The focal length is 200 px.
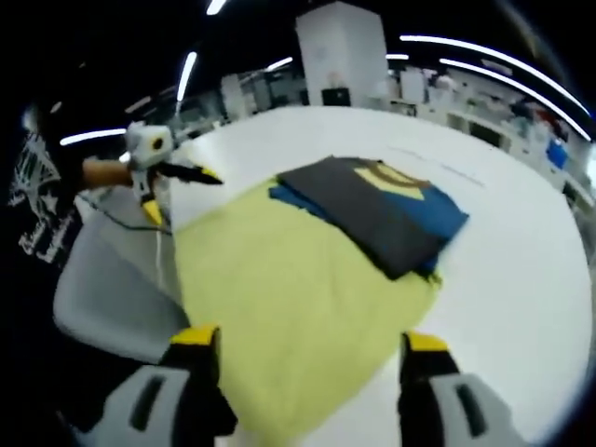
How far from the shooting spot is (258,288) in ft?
0.694

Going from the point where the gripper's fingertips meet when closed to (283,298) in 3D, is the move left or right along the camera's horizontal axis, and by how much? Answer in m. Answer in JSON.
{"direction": "left", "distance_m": 0.035}

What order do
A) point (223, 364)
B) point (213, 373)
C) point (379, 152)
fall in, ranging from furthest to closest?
point (379, 152), point (223, 364), point (213, 373)

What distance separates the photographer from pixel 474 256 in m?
0.188

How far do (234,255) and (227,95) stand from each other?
551.8 cm

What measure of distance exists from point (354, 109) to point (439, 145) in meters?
0.818

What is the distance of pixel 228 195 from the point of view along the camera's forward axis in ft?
1.271

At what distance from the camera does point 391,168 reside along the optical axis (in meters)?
0.365

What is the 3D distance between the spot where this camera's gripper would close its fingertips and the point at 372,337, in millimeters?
63

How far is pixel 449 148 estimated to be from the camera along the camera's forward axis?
1.506ft

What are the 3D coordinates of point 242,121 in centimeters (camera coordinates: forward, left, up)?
(134.8, 53.2, 98.7)

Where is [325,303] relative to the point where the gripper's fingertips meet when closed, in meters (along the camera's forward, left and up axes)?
(0.060, -0.008, -0.008)

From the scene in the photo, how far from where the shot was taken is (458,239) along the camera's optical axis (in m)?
0.213

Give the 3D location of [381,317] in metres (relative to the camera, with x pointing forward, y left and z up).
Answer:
(0.166, -0.071, -0.073)

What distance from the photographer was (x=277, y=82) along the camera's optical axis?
3862 millimetres

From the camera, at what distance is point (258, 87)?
3.888m

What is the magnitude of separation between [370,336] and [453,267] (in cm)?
13.4

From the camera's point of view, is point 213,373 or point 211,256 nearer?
point 213,373

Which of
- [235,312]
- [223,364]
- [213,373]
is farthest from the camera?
[235,312]

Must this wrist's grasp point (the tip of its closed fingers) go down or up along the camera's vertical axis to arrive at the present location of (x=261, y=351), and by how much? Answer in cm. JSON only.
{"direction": "down", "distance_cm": 4.9}

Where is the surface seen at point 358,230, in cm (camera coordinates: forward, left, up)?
(24.5, -6.6, 1.2)

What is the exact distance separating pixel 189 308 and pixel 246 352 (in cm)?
9.9

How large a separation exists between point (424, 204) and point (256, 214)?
0.275 m

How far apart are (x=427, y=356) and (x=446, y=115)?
245.5cm

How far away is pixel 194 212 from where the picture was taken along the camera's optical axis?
36.4 centimetres

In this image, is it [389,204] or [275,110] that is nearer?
[389,204]

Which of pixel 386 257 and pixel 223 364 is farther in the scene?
pixel 386 257
